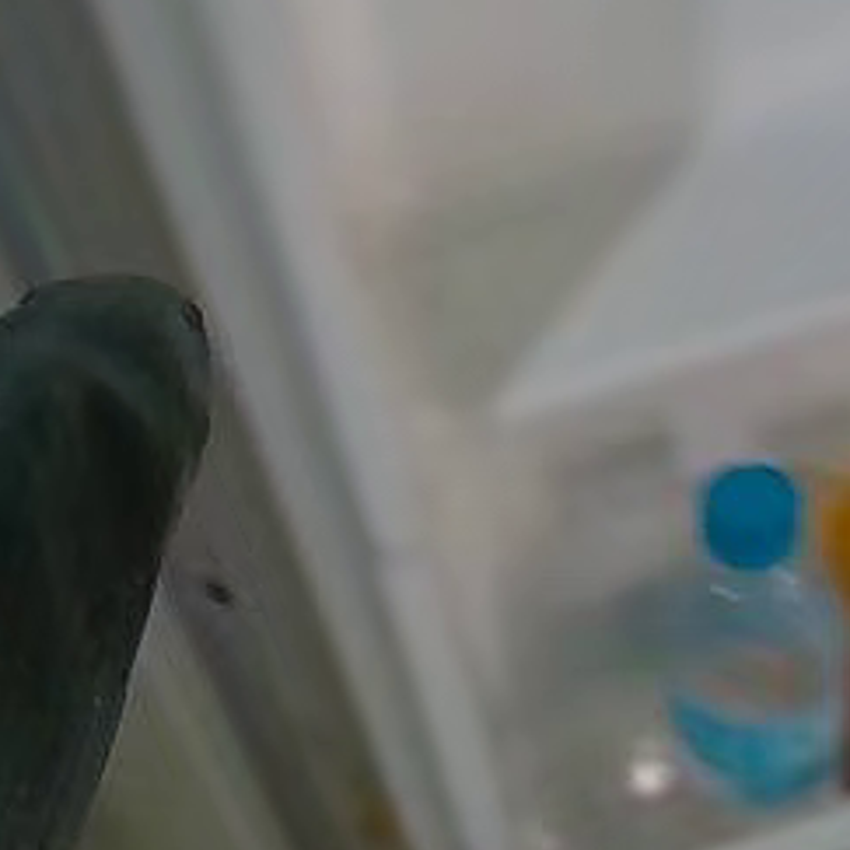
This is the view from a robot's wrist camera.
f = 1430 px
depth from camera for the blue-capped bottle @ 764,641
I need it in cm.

43.1 cm

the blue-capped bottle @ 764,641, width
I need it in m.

0.055 m

